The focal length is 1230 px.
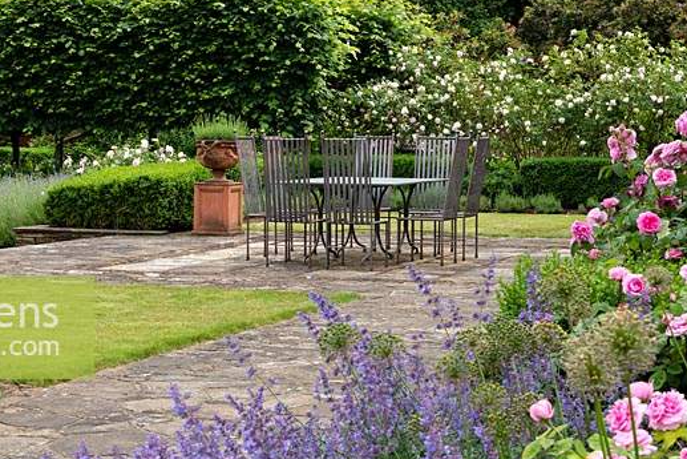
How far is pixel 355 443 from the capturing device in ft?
9.26

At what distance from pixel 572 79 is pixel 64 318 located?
12834mm

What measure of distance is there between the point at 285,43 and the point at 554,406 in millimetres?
12056

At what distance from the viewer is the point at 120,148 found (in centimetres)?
1541

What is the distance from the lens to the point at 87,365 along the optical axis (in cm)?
544

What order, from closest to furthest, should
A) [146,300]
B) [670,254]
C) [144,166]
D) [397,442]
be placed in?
[397,442]
[670,254]
[146,300]
[144,166]

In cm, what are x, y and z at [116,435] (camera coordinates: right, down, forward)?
(-77, 70, 412)

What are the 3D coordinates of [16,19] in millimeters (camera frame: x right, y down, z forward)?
(-4197, -2696, 15698)

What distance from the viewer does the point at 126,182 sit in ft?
40.4

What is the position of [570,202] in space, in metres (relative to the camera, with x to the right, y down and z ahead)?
(2.86, -0.33, 15.57)

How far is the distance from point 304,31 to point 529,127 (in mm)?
3350

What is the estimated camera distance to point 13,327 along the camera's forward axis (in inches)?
266

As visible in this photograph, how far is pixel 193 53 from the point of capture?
15075 mm

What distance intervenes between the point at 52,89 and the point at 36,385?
11.2 metres

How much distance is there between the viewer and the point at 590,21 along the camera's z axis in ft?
74.9

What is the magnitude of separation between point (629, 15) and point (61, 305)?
54.9 feet

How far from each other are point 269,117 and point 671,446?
41.1 ft

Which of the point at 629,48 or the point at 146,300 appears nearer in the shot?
the point at 146,300

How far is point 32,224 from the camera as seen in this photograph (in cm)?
1275

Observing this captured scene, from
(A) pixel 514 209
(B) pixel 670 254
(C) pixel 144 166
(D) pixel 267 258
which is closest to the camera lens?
(B) pixel 670 254

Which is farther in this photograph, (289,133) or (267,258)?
(289,133)

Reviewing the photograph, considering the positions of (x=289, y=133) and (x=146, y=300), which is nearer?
(x=146, y=300)

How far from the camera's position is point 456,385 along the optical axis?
2.93 meters
